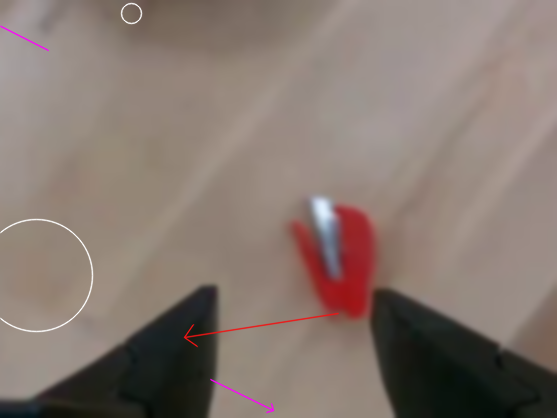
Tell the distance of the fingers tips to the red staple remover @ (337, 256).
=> around 5.5 cm
